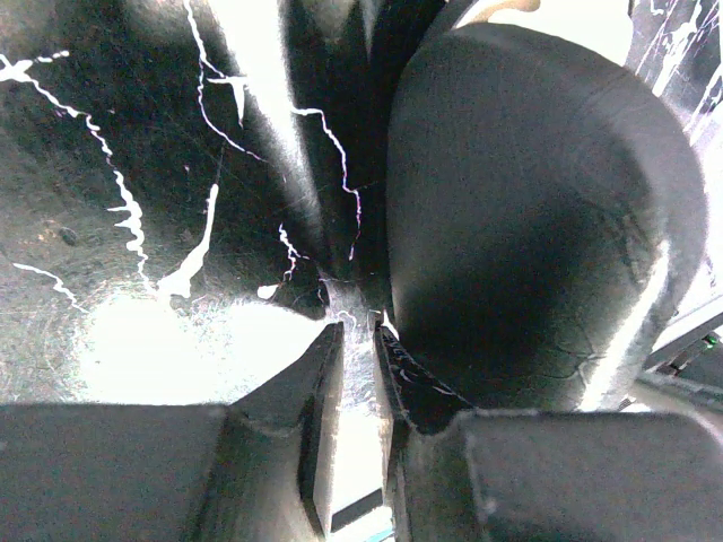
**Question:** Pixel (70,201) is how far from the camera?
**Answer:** ~9.0 centimeters

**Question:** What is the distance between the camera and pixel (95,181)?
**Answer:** ~9.0 centimeters

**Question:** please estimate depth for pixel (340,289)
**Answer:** ~14.7 centimeters

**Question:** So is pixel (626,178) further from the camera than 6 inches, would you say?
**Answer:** no

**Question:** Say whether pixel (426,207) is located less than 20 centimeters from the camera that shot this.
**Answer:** yes

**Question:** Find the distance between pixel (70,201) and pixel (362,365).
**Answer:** ~12.3 centimeters

